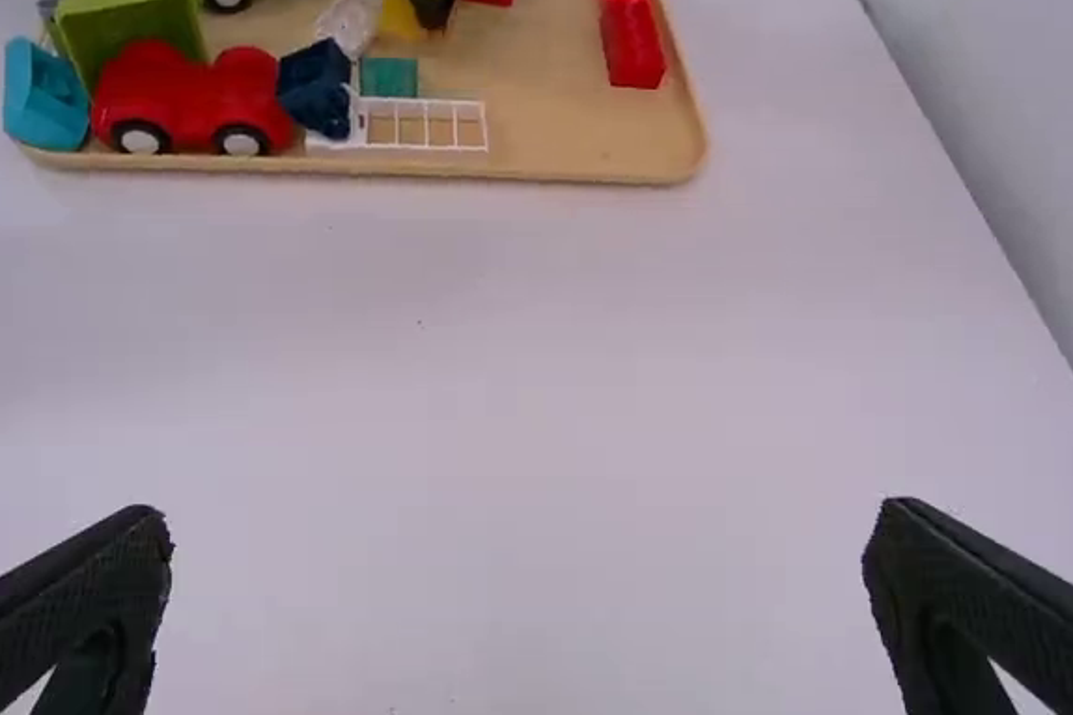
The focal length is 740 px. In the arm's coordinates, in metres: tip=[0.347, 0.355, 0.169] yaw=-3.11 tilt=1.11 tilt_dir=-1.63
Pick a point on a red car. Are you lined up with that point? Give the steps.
Red car: at (191, 101)
Where the gripper would land, going straight down: below the image
Error right in the image ≈ -0.139 m
Error up in the image ≈ 0.259 m
Image right, in the arm's axes = (cos(yaw), sin(yaw)) = (cos(-3.11), sin(-3.11)) = (-1.000, -0.032)
Image up, in the arm's axes = (-sin(yaw), cos(yaw)) = (0.032, -1.000)
Move = error right × image right + error up × image up = -0.139 × (-1.000, -0.032) + 0.259 × (0.032, -1.000) = (0.147, -0.255) m
Target = tip + move = (0.347, 0.355) + (0.147, -0.255) = (0.494, 0.100) m
Distance to move = √(0.147² + (-0.255)²) = 0.294 m
Lined up (within 0.02 m)? 0.294 ≥ 0.02, so no
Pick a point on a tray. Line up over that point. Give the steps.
Tray: at (573, 165)
Where the gripper would land, going straight down: below the image
Error right in the image ≈ 0.062 m
Error up in the image ≈ 0.275 m
Image right, in the arm's axes = (cos(yaw), sin(yaw)) = (cos(-3.11), sin(-3.11)) = (-1.000, -0.032)
Image up, in the arm's axes = (-sin(yaw), cos(yaw)) = (0.032, -1.000)
Move = error right × image right + error up × image up = 0.062 × (-1.000, -0.032) + 0.275 × (0.032, -1.000) = (-0.053, -0.277) m
Target = tip + move = (0.347, 0.355) + (-0.053, -0.277) = (0.294, 0.078) m
Distance to move = √((-0.053)² + (-0.277)²) = 0.282 m
Lined up before moving (within 0.02 m)? 0.282 ≥ 0.02, so no
